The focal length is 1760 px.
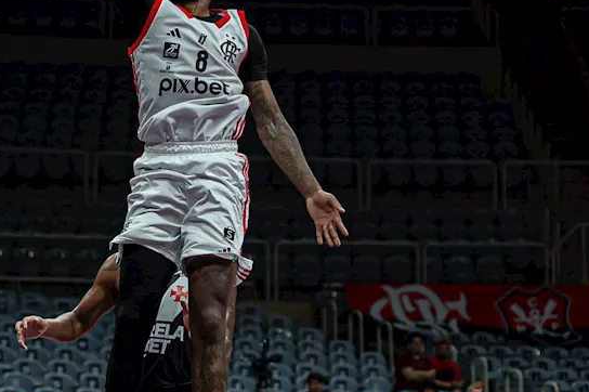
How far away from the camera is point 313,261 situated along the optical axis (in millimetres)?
24579

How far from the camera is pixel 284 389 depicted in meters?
20.1

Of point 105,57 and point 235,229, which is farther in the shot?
point 105,57

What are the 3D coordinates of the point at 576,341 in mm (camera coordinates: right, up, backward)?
(3818, -1978, -24283)

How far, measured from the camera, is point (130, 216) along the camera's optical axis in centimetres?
648

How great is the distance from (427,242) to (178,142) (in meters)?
17.7

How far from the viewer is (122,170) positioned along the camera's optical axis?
25.4 meters

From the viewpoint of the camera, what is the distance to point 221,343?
625cm

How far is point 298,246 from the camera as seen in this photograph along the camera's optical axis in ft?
82.0

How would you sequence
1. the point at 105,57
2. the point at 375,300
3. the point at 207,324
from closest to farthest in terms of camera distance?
the point at 207,324
the point at 375,300
the point at 105,57

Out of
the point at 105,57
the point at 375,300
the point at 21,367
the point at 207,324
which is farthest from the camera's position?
the point at 105,57

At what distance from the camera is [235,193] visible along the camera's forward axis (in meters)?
6.40

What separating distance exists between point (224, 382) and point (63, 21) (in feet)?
72.6

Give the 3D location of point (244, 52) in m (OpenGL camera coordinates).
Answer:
(-0.19, 0.54, -6.58)

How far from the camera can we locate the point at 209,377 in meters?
6.23

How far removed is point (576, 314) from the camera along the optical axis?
80.0 feet

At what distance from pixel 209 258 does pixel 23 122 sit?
19684 millimetres

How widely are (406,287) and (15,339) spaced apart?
234 inches

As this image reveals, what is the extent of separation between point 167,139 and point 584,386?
652 inches

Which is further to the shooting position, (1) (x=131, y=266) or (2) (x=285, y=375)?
(2) (x=285, y=375)

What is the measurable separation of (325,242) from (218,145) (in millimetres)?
530

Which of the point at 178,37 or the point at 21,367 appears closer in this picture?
the point at 178,37

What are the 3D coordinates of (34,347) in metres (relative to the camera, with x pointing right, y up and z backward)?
(-3.02, -1.76, -20.25)
